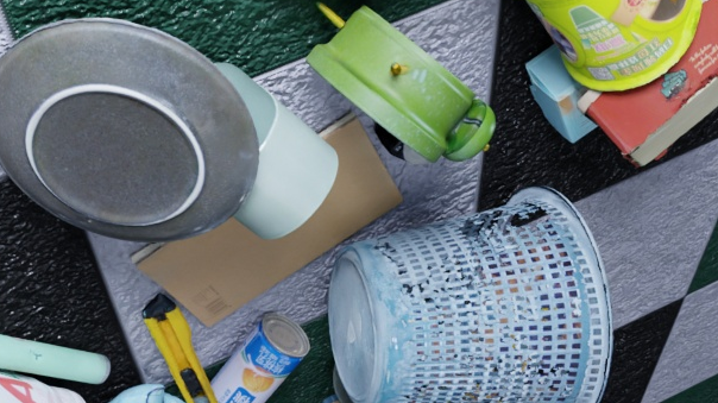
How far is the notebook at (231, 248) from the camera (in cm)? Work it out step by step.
Edges: (163, 290), (377, 150)
Real size ≈ 21.5 cm
Size in the image = sqrt((377 - 163)^2 + (290 - 150)^2) = 256 px
Focal length ≈ 1090 px
Depth = focal length * real size / size in the image = 1090 * 21.5 / 256 = 91.5 cm
